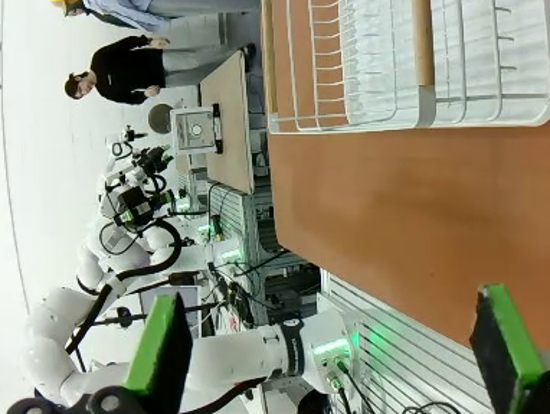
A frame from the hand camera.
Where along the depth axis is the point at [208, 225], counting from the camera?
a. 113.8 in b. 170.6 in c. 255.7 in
a. 113.8 in
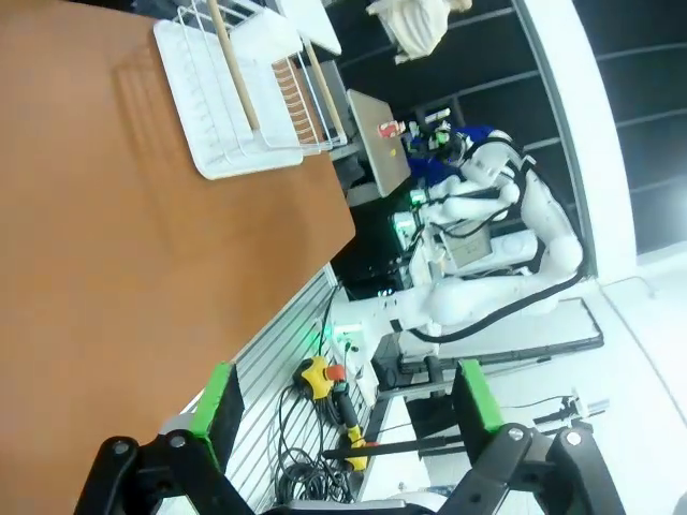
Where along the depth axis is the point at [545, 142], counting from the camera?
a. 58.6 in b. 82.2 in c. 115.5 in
c. 115.5 in
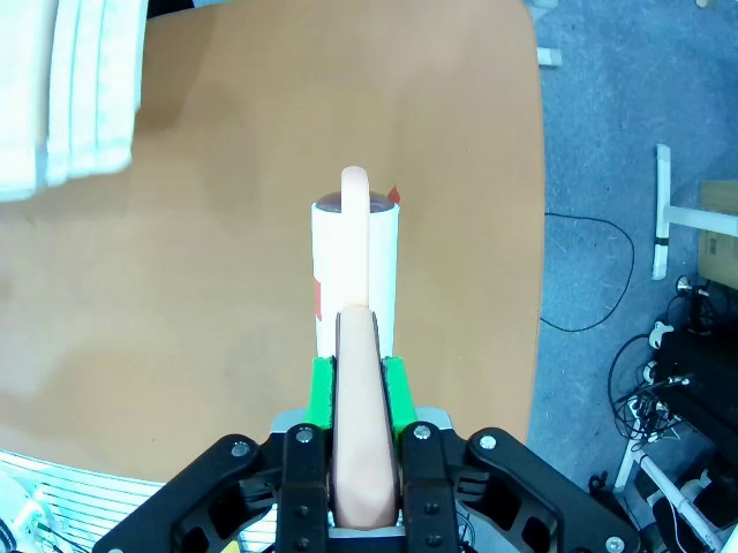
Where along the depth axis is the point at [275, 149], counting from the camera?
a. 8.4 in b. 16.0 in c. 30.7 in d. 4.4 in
b. 16.0 in
